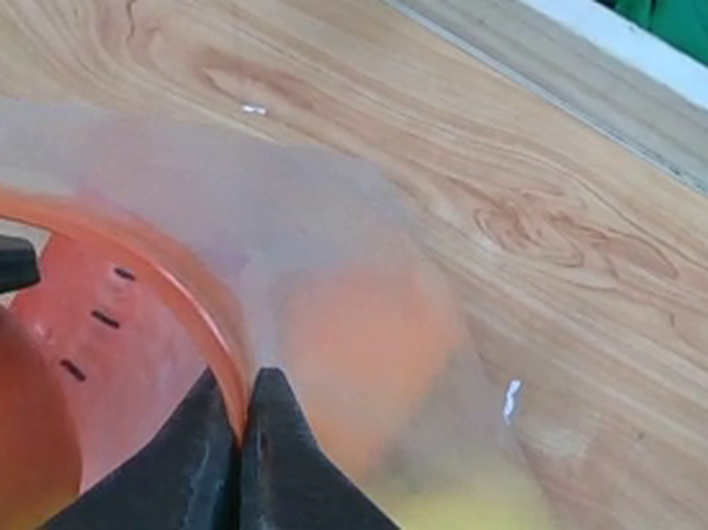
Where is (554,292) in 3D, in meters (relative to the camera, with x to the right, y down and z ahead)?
(0.078, 0.010, 0.397)

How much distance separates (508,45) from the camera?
400mm

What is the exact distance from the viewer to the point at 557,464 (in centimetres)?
37.9

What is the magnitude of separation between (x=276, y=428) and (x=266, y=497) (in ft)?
0.075

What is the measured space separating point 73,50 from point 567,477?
259mm

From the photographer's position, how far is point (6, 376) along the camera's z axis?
0.147 m

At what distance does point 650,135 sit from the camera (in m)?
0.400

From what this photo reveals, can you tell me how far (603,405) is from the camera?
1.269 feet

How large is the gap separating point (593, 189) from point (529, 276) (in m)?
0.046

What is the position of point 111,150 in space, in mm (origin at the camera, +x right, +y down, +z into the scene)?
(-95, -45, 387)

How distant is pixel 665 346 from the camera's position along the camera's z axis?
395 millimetres

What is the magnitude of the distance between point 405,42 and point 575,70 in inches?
2.85

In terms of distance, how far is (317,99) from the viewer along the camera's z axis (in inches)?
16.16

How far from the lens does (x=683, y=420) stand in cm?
38.8

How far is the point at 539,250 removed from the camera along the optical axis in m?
0.401

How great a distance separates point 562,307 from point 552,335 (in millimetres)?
12

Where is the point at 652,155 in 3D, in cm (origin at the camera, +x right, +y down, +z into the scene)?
(12.0, -4.4, 41.1)

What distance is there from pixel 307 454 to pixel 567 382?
0.296 metres
